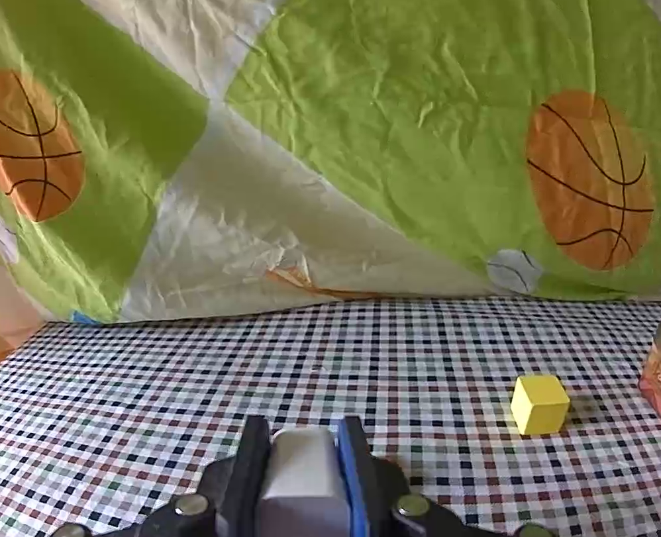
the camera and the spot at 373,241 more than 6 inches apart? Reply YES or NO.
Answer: YES
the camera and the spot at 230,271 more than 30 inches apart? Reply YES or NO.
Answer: NO
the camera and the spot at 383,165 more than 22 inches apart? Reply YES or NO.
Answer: NO
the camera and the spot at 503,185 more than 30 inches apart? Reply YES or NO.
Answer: NO
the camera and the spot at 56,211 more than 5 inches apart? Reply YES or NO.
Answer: YES
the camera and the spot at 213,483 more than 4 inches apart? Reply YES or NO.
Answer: NO
